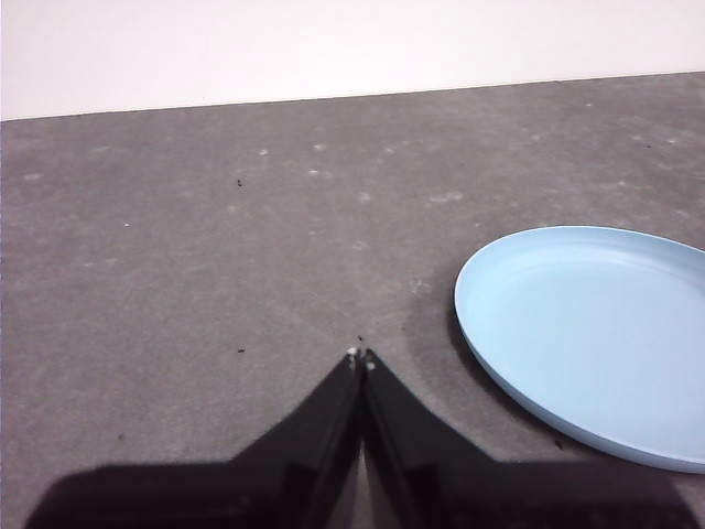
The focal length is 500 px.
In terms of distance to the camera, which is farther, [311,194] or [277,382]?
[311,194]

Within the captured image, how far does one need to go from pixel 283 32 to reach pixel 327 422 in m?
0.694

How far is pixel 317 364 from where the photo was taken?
0.291m

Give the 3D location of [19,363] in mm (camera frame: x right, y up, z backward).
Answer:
(-198, -57, -292)

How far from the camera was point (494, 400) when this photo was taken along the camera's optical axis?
10.59 inches

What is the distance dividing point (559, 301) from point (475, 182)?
20.1cm

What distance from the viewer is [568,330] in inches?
12.19

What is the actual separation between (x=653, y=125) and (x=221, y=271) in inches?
22.62

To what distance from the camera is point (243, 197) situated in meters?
0.471

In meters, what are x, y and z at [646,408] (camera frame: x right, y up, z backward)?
(0.147, -0.074, -0.260)

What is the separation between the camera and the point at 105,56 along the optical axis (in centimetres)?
65.1

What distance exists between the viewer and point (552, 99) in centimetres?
73.0

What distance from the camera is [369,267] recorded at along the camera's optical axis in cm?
37.5

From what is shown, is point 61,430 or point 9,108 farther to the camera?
point 9,108

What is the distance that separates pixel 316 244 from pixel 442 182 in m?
0.167

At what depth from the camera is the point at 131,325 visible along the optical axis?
31.9 centimetres

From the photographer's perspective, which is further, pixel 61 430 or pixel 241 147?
pixel 241 147
